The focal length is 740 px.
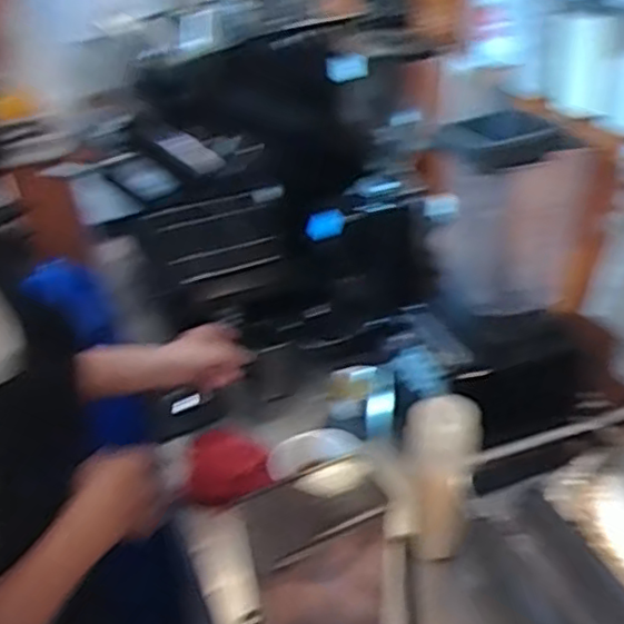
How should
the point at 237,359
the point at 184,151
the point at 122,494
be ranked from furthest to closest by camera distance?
1. the point at 184,151
2. the point at 237,359
3. the point at 122,494

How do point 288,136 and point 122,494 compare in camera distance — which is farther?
point 288,136

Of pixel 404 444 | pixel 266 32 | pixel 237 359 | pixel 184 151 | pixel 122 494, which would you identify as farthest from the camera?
pixel 184 151

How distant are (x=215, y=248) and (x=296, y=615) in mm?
706

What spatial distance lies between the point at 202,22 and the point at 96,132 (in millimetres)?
653

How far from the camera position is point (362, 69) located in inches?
39.38

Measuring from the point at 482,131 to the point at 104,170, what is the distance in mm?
926

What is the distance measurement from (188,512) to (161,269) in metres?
0.51

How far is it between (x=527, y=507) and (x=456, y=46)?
739 mm

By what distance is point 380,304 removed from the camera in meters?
1.25

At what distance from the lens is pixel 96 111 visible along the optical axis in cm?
163.2

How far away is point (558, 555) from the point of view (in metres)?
0.69

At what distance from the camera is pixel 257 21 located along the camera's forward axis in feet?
3.68

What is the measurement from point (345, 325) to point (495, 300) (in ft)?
1.31

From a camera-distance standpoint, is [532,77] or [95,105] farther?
[95,105]

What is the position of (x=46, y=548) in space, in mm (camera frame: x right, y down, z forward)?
(-209, 187, 595)

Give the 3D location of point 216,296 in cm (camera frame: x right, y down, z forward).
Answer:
(-17.0, -2.8, 132.2)

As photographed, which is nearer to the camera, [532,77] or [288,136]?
[532,77]

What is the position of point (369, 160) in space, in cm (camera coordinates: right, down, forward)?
(8.7, -22.7, 109.4)

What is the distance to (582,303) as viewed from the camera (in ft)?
3.25

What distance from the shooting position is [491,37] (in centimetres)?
110.5

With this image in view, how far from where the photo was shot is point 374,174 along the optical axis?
1103 mm

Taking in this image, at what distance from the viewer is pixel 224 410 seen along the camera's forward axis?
112.0cm
